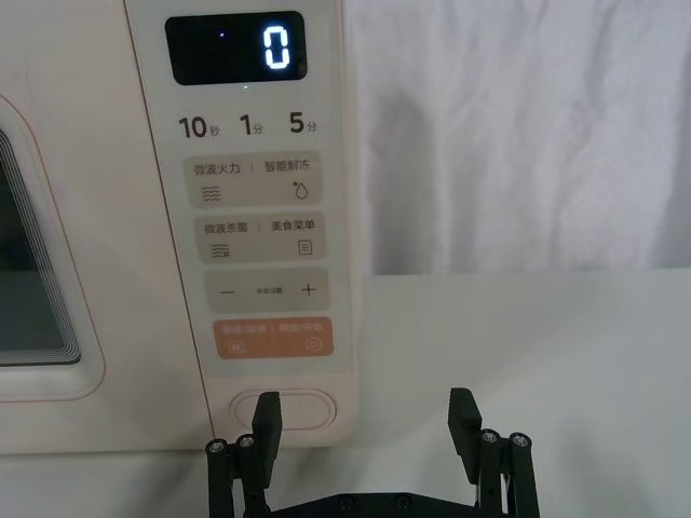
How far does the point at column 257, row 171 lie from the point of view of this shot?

approximately 18.1 cm

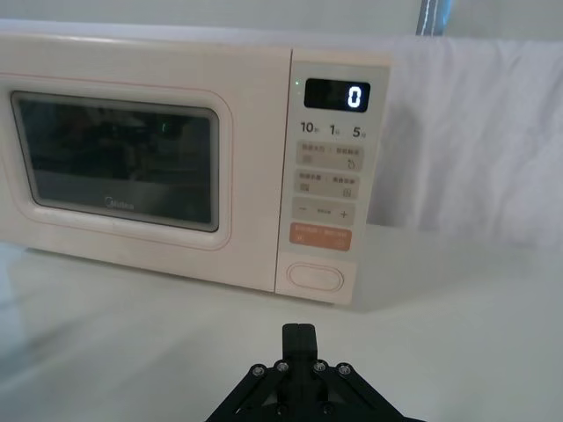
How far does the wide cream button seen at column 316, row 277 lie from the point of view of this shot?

approximately 35.4 cm

